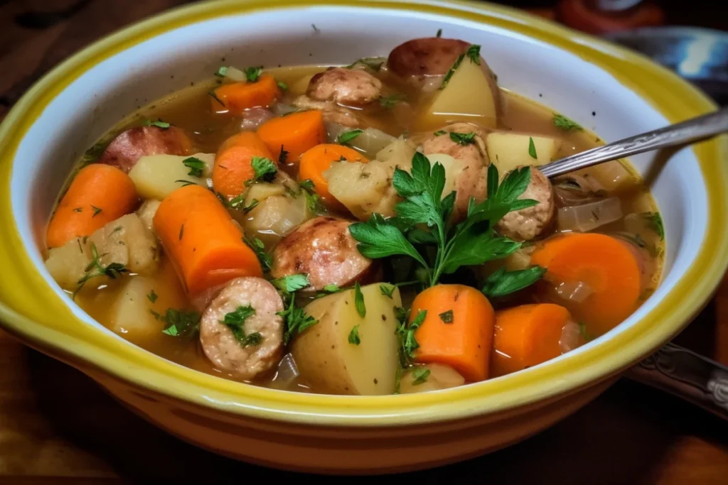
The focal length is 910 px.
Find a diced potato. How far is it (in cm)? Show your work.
Pixel: (343, 356)
Endpoints: (320, 389), (394, 289)
Span in pixels = sqrt((394 - 320)^2 + (389 - 289)^2) = 124 px
True span ≈ 3.4 cm
Distance = focal length * true span / span in pixels = 910 * 3.4 / 124 = 25.0 cm
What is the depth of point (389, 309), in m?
0.262
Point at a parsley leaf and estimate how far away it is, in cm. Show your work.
Pixel: (511, 280)
Endpoints: (480, 290), (545, 270)
Span in pixels = sqrt((545 - 480)^2 + (290 - 270)^2) = 68 px
True span ≈ 2.0 cm
Distance = focal length * true span / span in pixels = 910 * 2.0 / 68 = 26.8 cm
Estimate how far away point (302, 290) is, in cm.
26.9
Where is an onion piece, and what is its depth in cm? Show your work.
Pixel: (589, 215)
Endpoints: (557, 222), (621, 208)
Span in pixels = sqrt((621 - 557)^2 + (222 - 208)^2) = 66 px
True span ≈ 2.2 cm
Distance = focal length * true span / span in pixels = 910 * 2.2 / 66 = 30.3 cm
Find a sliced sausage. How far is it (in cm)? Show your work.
Pixel: (321, 253)
Endpoints: (274, 250), (370, 260)
Span in pixels = sqrt((370 - 274)^2 + (260 - 250)^2) = 97 px
True span ≈ 2.9 cm
Distance = focal length * true span / span in pixels = 910 * 2.9 / 97 = 27.2 cm
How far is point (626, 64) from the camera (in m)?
0.336
